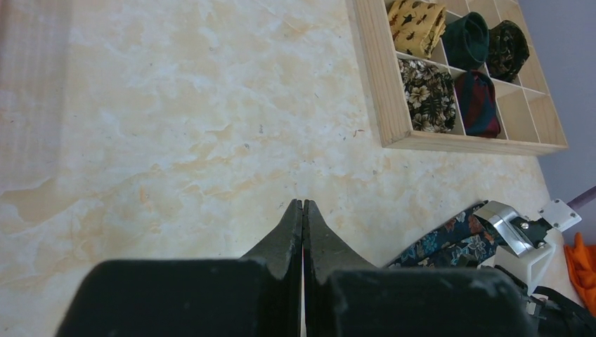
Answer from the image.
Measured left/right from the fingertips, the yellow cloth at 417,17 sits 0.155m right.
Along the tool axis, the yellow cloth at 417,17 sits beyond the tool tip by 0.342m.
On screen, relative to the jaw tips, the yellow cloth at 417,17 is higher.
